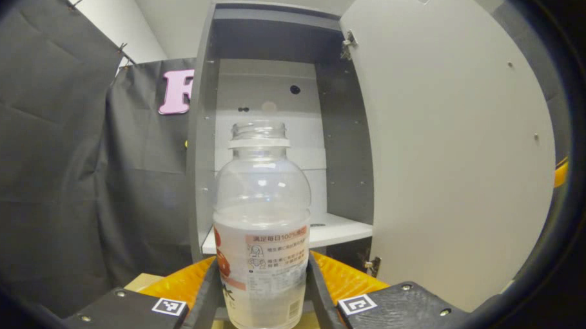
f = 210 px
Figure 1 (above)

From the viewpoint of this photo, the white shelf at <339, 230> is 0.450 m away.
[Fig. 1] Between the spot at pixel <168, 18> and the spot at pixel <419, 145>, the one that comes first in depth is the spot at pixel <419, 145>.
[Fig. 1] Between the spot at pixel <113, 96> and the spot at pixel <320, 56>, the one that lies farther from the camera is the spot at pixel <113, 96>.
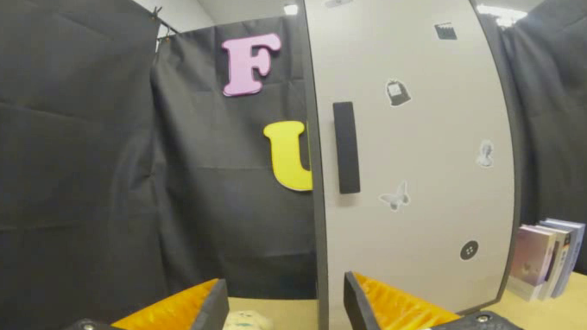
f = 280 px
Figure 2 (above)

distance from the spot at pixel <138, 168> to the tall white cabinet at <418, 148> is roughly 1.065 m
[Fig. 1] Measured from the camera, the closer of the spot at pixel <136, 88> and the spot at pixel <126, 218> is the spot at pixel <126, 218>.
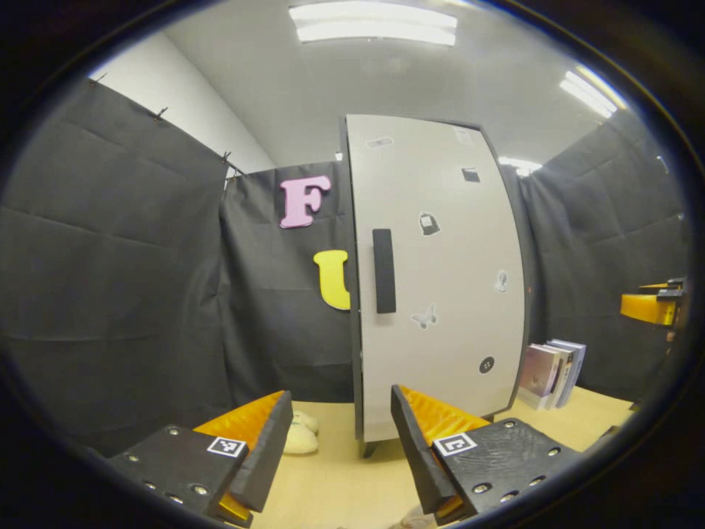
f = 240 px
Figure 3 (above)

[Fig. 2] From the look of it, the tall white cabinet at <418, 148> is 0.472 m from the camera.
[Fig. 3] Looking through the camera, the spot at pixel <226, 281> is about 1.110 m away.
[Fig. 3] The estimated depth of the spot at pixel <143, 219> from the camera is 0.677 m.
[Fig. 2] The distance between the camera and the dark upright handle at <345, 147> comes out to 0.486 m.
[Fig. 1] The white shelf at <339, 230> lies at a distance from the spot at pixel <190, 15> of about 2.989 m.
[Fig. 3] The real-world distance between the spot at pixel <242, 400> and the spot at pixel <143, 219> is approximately 1.124 m.
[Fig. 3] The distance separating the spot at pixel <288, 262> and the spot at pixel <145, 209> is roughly 0.787 m.
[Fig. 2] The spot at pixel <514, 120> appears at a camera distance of 0.417 m.
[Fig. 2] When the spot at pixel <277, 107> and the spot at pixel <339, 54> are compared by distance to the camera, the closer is the spot at pixel <339, 54>.
